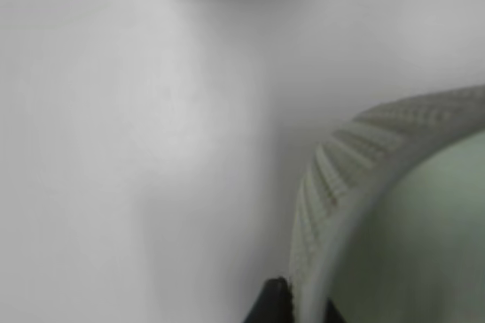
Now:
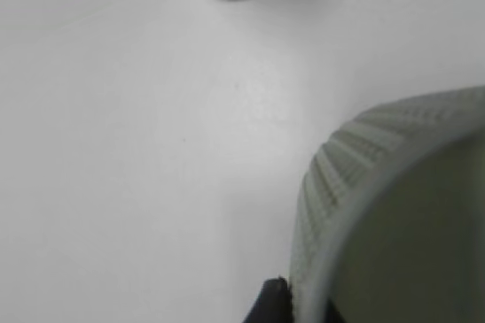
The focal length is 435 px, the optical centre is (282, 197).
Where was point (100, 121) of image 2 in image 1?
[35, 166]
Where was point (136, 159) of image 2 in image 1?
[80, 208]
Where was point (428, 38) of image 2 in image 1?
[399, 81]
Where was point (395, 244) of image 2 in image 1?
[381, 301]
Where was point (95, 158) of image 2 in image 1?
[29, 208]
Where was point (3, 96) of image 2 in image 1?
out of view
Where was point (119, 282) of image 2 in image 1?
out of view
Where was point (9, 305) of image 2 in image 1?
out of view
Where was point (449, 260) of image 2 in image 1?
[427, 310]
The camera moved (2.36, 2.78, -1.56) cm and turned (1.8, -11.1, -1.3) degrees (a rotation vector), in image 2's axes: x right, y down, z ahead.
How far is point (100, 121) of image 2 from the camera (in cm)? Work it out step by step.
Match in image 1: (35, 166)
Lens distortion: small
Without the rotation = (35, 166) rotated by (-1.8, 11.1, 1.3) degrees = (137, 178)
Parallax in y = 178 − 121 = 57 px
Pixels from centre = 178 − 197 = -19 px
Depth = (focal length × move down − pixels from centre × move ahead) / parallax = (435 × 2.78 − (-19) × (-1.56)) / 57 = (1209.3 − 29.64) / 57 = 1179.66 / 57 = 20.7 cm
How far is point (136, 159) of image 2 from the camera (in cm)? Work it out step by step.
Match in image 1: (80, 208)
Lens distortion: small
Without the rotation = (80, 208) rotated by (-1.8, 11.1, 1.3) degrees = (175, 217)
Parallax in y = 217 − 159 = 58 px
Pixels from centre = 217 − 197 = 20 px
Depth = (focal length × move down − pixels from centre × move ahead) / parallax = (435 × 2.78 − 20 × (-1.56)) / 58 = (1209.3 − (-31.2)) / 58 = 1240.5 / 58 = 21.4 cm
